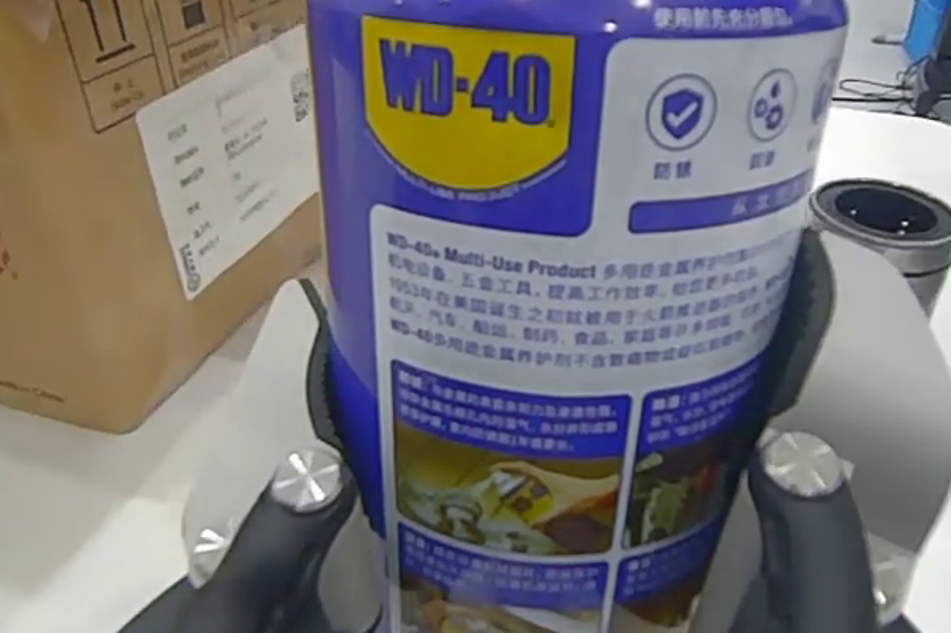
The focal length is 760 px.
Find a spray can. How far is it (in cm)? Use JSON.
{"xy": [576, 18], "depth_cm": 6.7}
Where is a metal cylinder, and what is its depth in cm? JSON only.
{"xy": [867, 205], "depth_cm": 28.4}
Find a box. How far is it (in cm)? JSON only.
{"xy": [0, 159], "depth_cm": 21.4}
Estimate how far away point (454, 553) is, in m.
0.095
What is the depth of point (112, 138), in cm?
23.7
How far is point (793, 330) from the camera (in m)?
0.095
